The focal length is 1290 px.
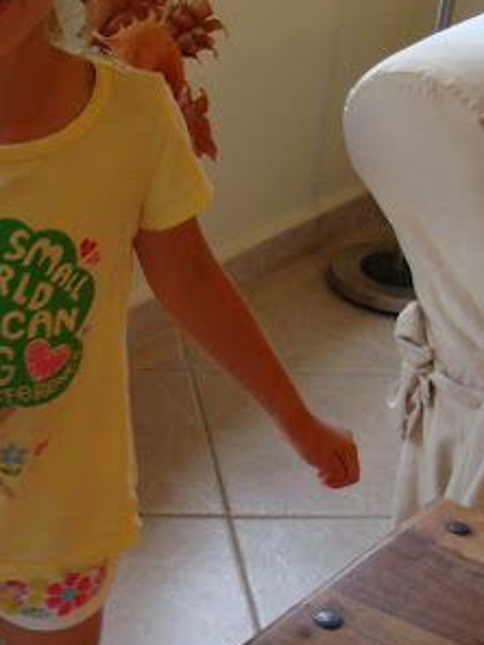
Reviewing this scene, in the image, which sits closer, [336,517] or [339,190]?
[336,517]

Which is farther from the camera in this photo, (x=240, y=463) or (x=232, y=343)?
(x=240, y=463)

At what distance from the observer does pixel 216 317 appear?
3.19ft

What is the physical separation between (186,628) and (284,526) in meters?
0.27

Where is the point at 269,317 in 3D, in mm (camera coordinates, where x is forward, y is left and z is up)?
(2356, -49, 9)

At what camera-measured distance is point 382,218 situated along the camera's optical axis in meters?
2.83

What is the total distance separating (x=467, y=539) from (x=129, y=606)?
0.65 metres

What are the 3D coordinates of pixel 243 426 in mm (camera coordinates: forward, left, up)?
(1988, -2, -160)

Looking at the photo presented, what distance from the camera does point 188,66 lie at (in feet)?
7.11

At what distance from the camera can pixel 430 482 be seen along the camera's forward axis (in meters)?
1.66

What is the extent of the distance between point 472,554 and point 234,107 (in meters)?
1.40

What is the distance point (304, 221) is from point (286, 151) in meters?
0.17

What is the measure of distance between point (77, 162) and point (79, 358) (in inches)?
5.4

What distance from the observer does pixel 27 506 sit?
2.96ft

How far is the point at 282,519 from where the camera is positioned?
177cm

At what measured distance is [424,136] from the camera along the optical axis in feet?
4.89

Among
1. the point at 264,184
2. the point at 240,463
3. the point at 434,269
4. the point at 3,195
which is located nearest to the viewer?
the point at 3,195

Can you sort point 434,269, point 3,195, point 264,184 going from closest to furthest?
1. point 3,195
2. point 434,269
3. point 264,184

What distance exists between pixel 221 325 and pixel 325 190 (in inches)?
68.1

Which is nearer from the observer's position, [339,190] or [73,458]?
[73,458]

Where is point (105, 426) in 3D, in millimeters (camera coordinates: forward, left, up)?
(934, 99, -76)

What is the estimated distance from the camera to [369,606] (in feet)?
3.08

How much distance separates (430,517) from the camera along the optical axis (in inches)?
41.7
